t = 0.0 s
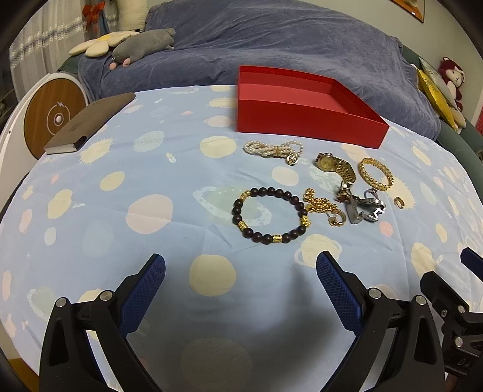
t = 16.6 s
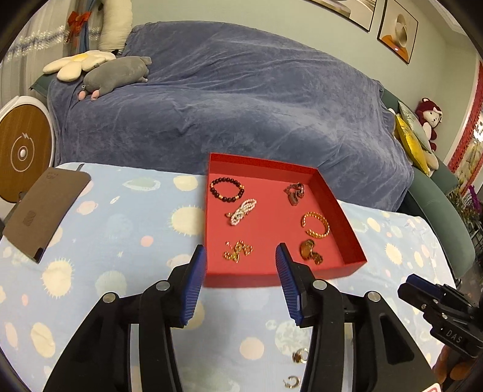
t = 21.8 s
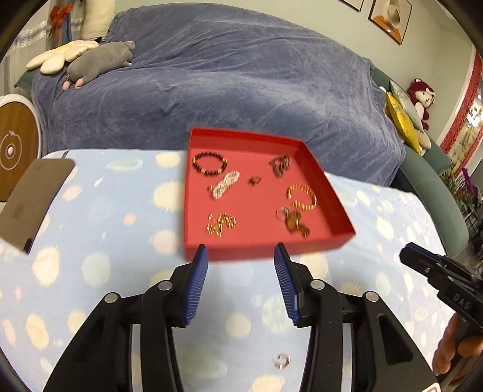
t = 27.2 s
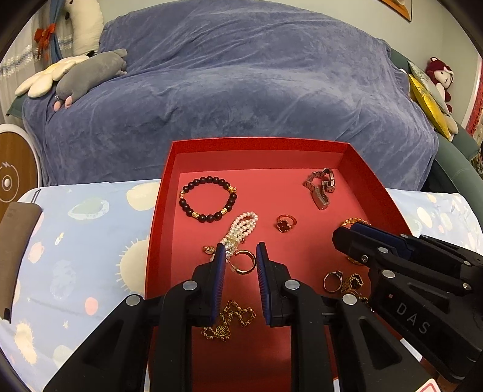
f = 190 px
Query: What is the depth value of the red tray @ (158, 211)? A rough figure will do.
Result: 0.14 metres
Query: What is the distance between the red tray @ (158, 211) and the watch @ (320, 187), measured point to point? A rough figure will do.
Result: 0.19 metres
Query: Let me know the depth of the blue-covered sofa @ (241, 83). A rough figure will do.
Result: 0.55 metres
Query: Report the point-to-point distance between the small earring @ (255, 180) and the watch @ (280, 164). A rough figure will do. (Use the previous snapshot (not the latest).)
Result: 0.08 metres
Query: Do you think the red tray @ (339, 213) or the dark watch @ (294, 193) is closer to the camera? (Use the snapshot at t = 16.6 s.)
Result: the red tray
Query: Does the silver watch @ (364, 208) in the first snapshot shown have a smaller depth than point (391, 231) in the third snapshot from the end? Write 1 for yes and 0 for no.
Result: 1
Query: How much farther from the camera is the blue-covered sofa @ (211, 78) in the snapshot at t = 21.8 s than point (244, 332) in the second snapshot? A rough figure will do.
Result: 0.56 metres
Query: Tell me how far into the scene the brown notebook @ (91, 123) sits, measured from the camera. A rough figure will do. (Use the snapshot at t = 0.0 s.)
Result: 0.26 metres
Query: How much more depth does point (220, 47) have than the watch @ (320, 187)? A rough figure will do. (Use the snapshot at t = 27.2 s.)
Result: 0.47 metres
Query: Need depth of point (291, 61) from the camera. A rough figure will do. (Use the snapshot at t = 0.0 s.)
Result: 0.68 metres
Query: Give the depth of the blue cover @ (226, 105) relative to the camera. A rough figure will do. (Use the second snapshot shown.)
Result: 0.75 metres
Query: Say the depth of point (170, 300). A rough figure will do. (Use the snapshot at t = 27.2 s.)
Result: 0.06 metres
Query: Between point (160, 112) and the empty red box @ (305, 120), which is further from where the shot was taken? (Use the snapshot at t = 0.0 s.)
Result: point (160, 112)
